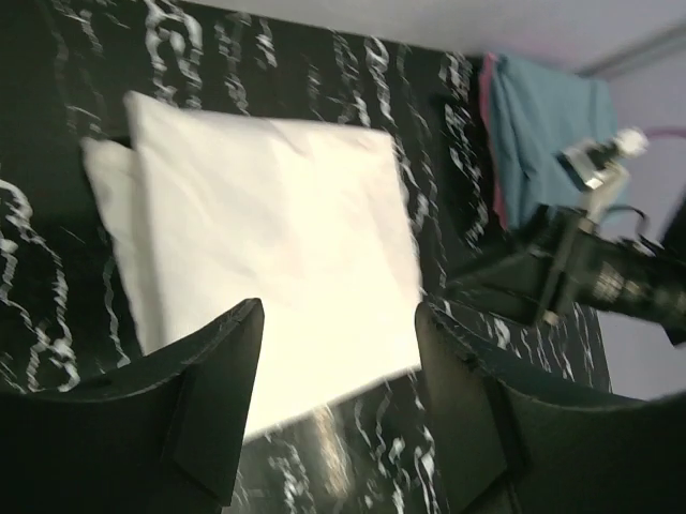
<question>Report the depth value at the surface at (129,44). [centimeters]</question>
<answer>Close to 30 cm.</answer>
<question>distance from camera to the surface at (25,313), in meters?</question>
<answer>It's roughly 0.25 m from the lens.</answer>
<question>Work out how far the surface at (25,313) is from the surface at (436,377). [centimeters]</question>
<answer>Roughly 25 cm in a straight line.</answer>
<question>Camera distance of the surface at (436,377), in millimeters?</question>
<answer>Roughly 124 mm from the viewpoint.</answer>
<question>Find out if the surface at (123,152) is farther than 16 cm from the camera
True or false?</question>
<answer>true</answer>
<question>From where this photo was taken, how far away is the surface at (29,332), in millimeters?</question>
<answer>It's 246 mm away.</answer>
